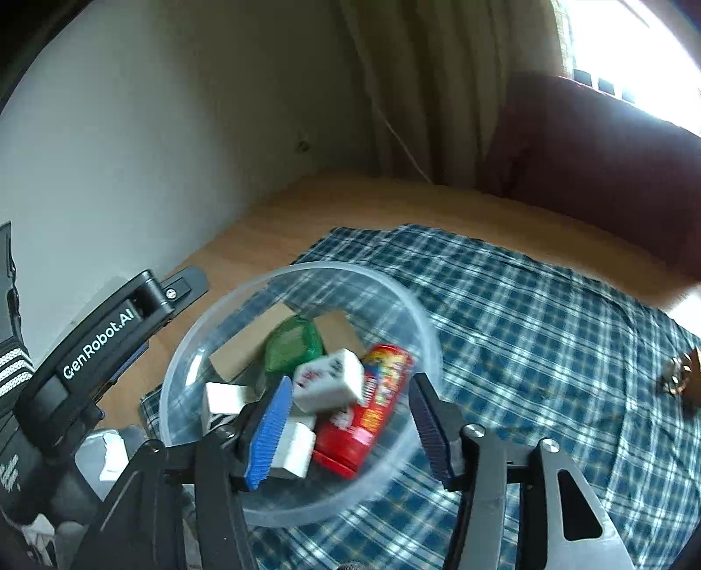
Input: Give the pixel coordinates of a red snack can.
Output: <368, 412>
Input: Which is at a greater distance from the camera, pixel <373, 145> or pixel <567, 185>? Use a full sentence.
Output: As for pixel <373, 145> and pixel <567, 185>, the farther away is pixel <373, 145>.
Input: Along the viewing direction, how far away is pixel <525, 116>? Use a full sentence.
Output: From the look of it, pixel <525, 116> is 12.2 inches from the camera.
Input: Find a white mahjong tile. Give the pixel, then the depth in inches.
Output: <330, 379>, 5.4 inches
